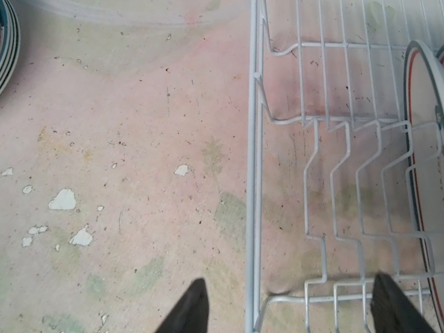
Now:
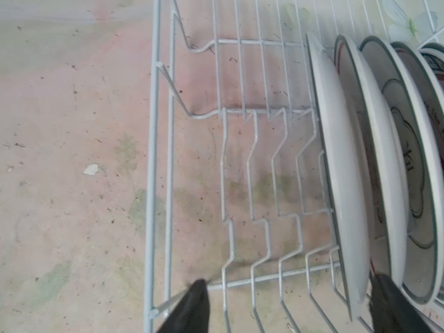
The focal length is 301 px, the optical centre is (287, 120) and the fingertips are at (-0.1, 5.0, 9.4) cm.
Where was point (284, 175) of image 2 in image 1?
[366, 187]
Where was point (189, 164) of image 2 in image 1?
[271, 170]
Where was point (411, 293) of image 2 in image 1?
out of view
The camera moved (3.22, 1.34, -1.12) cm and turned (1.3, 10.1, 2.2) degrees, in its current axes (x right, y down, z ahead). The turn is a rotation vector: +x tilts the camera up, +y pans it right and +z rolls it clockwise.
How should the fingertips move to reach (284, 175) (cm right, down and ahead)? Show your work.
Same point in image 1: (366, 187)
Lens distortion: small
Corrected for the turn = (366, 187) rotated by (-1.3, -10.1, -2.2) degrees = (314, 190)
Disparity in x = 314 - 284 = 30 px
Pixels from centre = 314 - 287 = 27 px
Depth = (focal length * move right - pixels from centre * move ahead) / disparity = (301 * 3.22 - 27 * (-1.12)) / 30 = (969.22 - (-30.24)) / 30 = 999.46 / 30 = 33.3 cm
Right of the camera ~ -0.4 cm
Down from the camera ~ 5.7 cm
Offset = (right, down, depth) - fingertips = (-0.4, 5.7, 33.3) - (-0.1, 5.0, 9.4) = (-0.3, 0.7, 23.9) cm
Between the fingers? no
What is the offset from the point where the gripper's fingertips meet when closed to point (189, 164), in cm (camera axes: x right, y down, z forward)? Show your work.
Same point in image 1: (271, 170)
Lens distortion: small
Corrected for the turn = (271, 170) rotated by (-1.3, -10.1, -2.2) degrees = (219, 180)
Disparity in x = 219 - 189 = 30 px
Pixels from centre = 219 - 287 = -68 px
Depth = (focal length * move right - pixels from centre * move ahead) / disparity = (301 * 3.22 - (-68) * (-1.12)) / 30 = (969.22 - 76.16) / 30 = 893.06 / 30 = 29.8 cm
Right of the camera ~ -9.7 cm
Down from the camera ~ 4.1 cm
Offset = (right, down, depth) - fingertips = (-9.7, 4.1, 29.8) - (-0.1, 5.0, 9.4) = (-9.6, -0.9, 20.4) cm
Between the fingers? no
